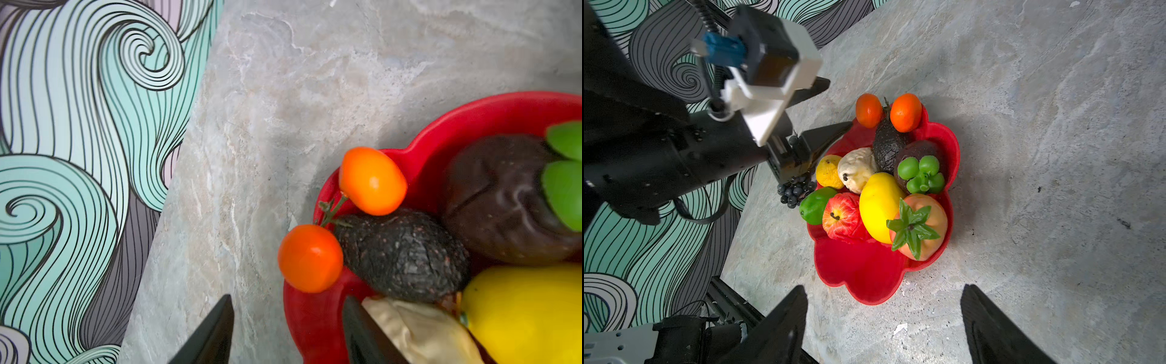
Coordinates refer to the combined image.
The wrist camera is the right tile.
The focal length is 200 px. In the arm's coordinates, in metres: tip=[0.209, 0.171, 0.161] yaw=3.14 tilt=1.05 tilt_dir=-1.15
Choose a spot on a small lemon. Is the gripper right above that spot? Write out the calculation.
Small lemon: pixel (828, 171)
Where the gripper would land: (971, 291)
Gap right in the picture ≈ -0.175 m
Gap up in the picture ≈ 0.157 m
Picture right, in the arm's axes = (cos(yaw), sin(yaw)) = (cos(3.14), sin(3.14)) = (-1.000, 0.002)
Picture up, in the arm's axes = (-sin(yaw), cos(yaw)) = (-0.002, -1.000)
Move = gap right * picture right + gap up * picture up = -0.175 * (-1.000, 0.002) + 0.157 * (-0.002, -1.000) = (0.175, -0.157) m
Goal = tip + move = (0.209, 0.171) + (0.175, -0.157) = (0.384, 0.014) m
Distance to move = sqrt(0.175^2 + (-0.157)^2) = 0.235 m
Lined up (within 0.02 m)? 0.235 >= 0.02, so no
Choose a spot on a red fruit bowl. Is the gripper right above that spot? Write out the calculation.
Red fruit bowl: pixel (861, 270)
Where the gripper would land: (971, 291)
Gap right in the picture ≈ -0.129 m
Gap up in the picture ≈ 0.020 m
Picture right, in the arm's axes = (cos(yaw), sin(yaw)) = (cos(3.14), sin(3.14)) = (-1.000, 0.002)
Picture up, in the arm's axes = (-sin(yaw), cos(yaw)) = (-0.002, -1.000)
Move = gap right * picture right + gap up * picture up = -0.129 * (-1.000, 0.002) + 0.020 * (-0.002, -1.000) = (0.129, -0.020) m
Goal = tip + move = (0.209, 0.171) + (0.129, -0.020) = (0.338, 0.151) m
Distance to move = sqrt(0.129^2 + (-0.020)^2) = 0.131 m
Lined up (within 0.02 m)? 0.131 >= 0.02, so no
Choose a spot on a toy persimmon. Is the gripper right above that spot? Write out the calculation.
Toy persimmon: pixel (922, 230)
Where the gripper would land: (971, 291)
Gap right in the picture ≈ -0.013 m
Gap up in the picture ≈ 0.045 m
Picture right, in the arm's axes = (cos(yaw), sin(yaw)) = (cos(3.14), sin(3.14)) = (-1.000, 0.002)
Picture up, in the arm's axes = (-sin(yaw), cos(yaw)) = (-0.002, -1.000)
Move = gap right * picture right + gap up * picture up = -0.013 * (-1.000, 0.002) + 0.045 * (-0.002, -1.000) = (0.013, -0.045) m
Goal = tip + move = (0.209, 0.171) + (0.013, -0.045) = (0.222, 0.126) m
Distance to move = sqrt(0.013^2 + (-0.045)^2) = 0.047 m
Lined up (within 0.02 m)? 0.047 >= 0.02, so no
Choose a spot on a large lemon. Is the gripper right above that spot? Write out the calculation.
Large lemon: pixel (878, 205)
Where the gripper would land: (971, 291)
Gap right in the picture ≈ -0.075 m
Gap up in the picture ≈ 0.085 m
Picture right, in the arm's axes = (cos(yaw), sin(yaw)) = (cos(3.14), sin(3.14)) = (-1.000, 0.002)
Picture up, in the arm's axes = (-sin(yaw), cos(yaw)) = (-0.002, -1.000)
Move = gap right * picture right + gap up * picture up = -0.075 * (-1.000, 0.002) + 0.085 * (-0.002, -1.000) = (0.075, -0.085) m
Goal = tip + move = (0.209, 0.171) + (0.075, -0.085) = (0.284, 0.086) m
Distance to move = sqrt(0.075^2 + (-0.085)^2) = 0.113 m
Lined up (within 0.02 m)? 0.113 >= 0.02, so no
